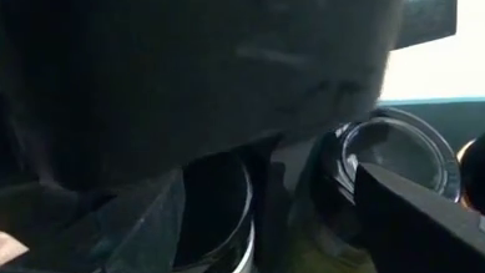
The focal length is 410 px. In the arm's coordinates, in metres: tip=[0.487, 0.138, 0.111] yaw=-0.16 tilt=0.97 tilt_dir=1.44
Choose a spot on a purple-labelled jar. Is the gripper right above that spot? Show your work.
Purple-labelled jar: pixel (211, 256)
Spot straight below the gripper: (266, 210)
Gap right in the image ≈ -0.014 m
Gap up in the image ≈ -0.018 m
Image right, in the arm's axes = (cos(yaw), sin(yaw)) = (cos(-0.16), sin(-0.16)) = (0.987, -0.159)
Image up, in the arm's axes = (-sin(yaw), cos(yaw)) = (0.159, 0.987)
Move = gap right × image right + gap up × image up = -0.014 × (0.987, -0.159) + (-0.018) × (0.159, 0.987) = (-0.017, -0.016) m
New position = tip + move = (0.487, 0.138) + (-0.017, -0.016) = (0.470, 0.122) m
Distance to move = √((-0.017)² + (-0.016)²) = 0.023 m
Lined up (within 0.02 m)? 0.023 ≥ 0.02, so no
